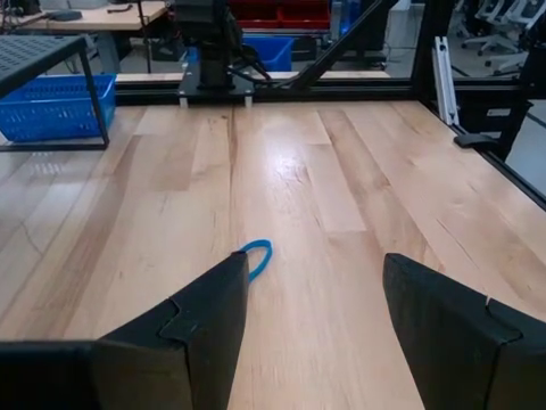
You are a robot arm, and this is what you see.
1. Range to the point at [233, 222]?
367 mm
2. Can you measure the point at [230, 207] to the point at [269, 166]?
95 mm
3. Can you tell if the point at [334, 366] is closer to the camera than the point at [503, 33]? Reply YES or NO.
YES
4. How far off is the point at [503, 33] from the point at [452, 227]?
4343 mm
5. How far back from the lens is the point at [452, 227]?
359 mm
